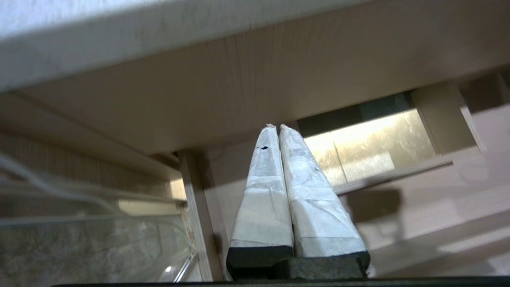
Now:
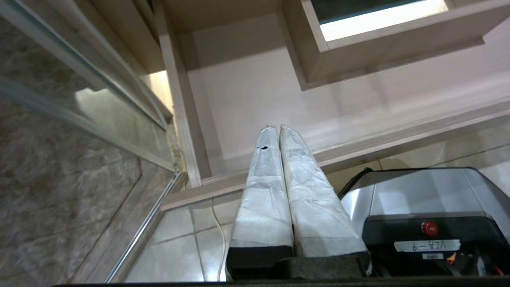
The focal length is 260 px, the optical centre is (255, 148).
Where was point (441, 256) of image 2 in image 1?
out of view
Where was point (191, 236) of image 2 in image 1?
out of view
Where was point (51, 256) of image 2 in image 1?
out of view
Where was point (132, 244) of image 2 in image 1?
out of view
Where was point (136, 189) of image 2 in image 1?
[158, 266]
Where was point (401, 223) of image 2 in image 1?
out of view
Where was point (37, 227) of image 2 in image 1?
out of view
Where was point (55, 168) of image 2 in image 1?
[86, 244]
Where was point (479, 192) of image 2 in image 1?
out of view
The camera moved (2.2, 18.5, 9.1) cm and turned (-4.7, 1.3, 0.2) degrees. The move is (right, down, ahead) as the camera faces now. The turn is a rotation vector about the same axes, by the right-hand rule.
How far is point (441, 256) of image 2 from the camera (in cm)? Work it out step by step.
Match in image 1: out of view, so can't triangulate
Depth by eye ≈ 51.1 cm
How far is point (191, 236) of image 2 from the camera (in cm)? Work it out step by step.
Match in image 1: out of view, so can't triangulate
Depth by eye ≈ 73.5 cm
